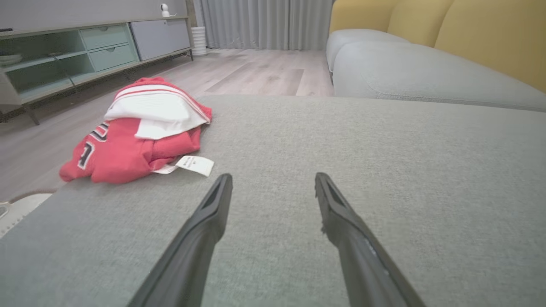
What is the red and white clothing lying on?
A grey fabric surface
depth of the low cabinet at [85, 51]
About 140.7 cm
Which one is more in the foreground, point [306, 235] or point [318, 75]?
Point [306, 235]
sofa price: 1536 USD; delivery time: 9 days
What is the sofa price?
1536 USD
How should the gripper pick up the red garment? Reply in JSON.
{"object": "red garment", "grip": "pinch a raised fold of fabric", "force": "gentle", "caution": "lift slowly and avoid pulling on the tag"}
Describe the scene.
A two-fingered gripper is held over a grey fabric surface with a crumpled red and white garment on the left. Behind it are a wood-look floor, a low cabinet with green and grey fronts, and grey curtains. A sofa with a yellow back and pale grey seat is on the right.
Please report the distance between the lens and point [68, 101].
About 152.3 cm
